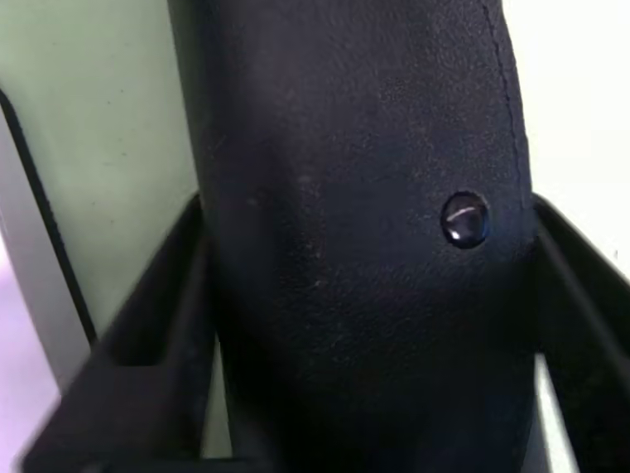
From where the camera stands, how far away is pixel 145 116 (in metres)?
0.13

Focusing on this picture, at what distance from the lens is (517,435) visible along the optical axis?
106mm

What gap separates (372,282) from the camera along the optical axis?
9.8 cm

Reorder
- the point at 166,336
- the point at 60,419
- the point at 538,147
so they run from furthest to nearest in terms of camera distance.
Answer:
the point at 538,147, the point at 166,336, the point at 60,419

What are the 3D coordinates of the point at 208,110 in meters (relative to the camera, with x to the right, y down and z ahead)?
(-0.020, -0.024, 0.100)

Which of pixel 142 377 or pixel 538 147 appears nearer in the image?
pixel 142 377

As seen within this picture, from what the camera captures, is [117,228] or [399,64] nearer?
[399,64]

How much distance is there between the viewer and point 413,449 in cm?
10.2

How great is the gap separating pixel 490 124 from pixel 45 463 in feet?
0.29

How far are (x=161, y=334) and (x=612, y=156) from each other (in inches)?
4.39

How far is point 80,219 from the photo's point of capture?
5.11 inches

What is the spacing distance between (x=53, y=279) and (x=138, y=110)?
0.04m

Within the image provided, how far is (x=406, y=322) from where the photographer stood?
0.10m

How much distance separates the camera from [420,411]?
10.2 cm

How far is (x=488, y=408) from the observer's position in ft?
0.34

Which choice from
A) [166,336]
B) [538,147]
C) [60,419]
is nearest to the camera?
[60,419]

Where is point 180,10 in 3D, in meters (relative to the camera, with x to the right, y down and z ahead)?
(-0.026, -0.043, 0.101)

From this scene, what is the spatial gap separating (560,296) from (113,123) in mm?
105

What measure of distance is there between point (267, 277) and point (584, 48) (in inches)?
3.72

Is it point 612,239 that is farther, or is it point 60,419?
point 612,239

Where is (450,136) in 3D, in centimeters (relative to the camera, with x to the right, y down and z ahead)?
(2.5, -1.9, 9.8)

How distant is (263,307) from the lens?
0.10m

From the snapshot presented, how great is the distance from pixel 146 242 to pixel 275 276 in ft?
0.15
